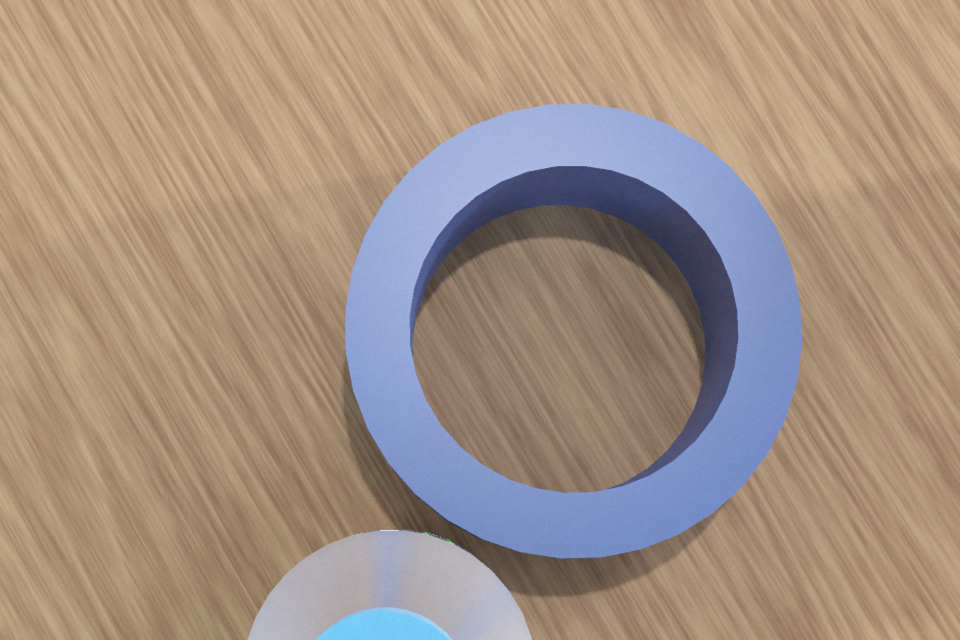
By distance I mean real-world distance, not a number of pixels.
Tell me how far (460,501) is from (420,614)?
88mm

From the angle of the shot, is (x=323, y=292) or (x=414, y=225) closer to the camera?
(x=414, y=225)

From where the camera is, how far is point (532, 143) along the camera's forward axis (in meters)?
0.391

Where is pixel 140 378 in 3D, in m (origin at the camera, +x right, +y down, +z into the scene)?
(-0.087, 0.015, 0.430)

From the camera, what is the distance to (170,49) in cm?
44.0

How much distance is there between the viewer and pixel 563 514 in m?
0.380

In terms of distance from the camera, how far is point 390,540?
317 millimetres

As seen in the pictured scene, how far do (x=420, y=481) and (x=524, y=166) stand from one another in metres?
0.077

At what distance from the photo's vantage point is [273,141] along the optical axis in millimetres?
438

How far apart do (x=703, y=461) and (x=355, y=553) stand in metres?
0.102

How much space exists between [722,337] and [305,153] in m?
0.119

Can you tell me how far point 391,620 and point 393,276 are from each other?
127mm

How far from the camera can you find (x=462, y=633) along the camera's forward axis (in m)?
0.297

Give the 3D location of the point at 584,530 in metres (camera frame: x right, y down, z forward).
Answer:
(0.024, 0.048, 0.380)

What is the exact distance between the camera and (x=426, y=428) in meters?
0.382

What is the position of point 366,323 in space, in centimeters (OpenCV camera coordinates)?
(-2.6, 0.1, 38.4)

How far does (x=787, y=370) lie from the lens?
38.6 cm

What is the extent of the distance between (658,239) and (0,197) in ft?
0.561

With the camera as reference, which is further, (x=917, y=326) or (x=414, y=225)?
(x=917, y=326)

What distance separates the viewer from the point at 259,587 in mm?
424
